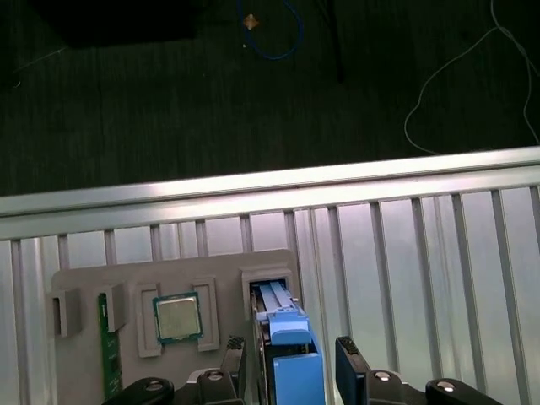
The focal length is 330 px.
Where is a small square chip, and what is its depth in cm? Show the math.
Position in the image: (177, 314)
Edges: (174, 295), (180, 340)
Span in the image = √((180 − 174)² + (340 − 295)²) = 45 px
True span ≈ 3.6 cm
Distance = focal length × true span ÷ span in the image = 330 × 3.6 ÷ 45 = 26.4 cm
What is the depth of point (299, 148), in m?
1.117
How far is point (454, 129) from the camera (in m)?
1.168
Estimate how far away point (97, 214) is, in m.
0.288
